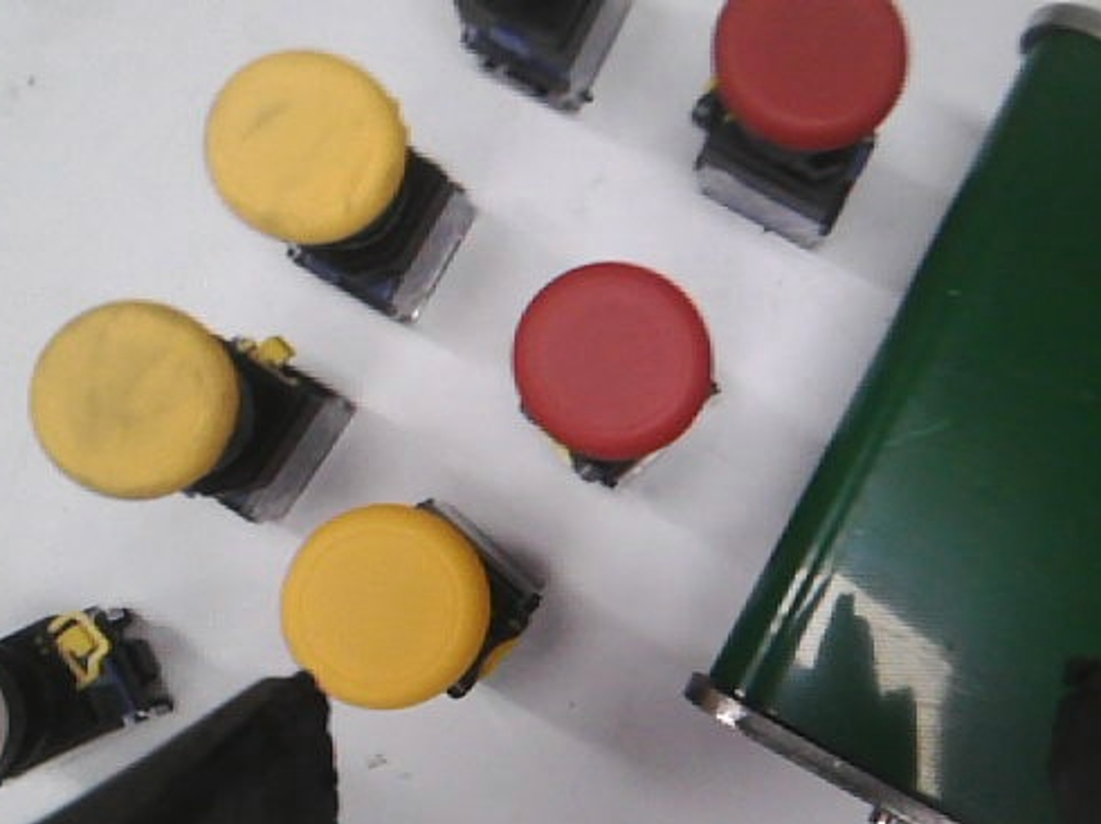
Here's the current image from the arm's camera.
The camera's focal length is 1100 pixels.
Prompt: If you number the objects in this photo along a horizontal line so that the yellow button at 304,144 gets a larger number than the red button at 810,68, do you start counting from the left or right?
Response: Right.

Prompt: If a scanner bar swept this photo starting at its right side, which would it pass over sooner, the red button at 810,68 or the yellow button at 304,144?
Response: The red button.

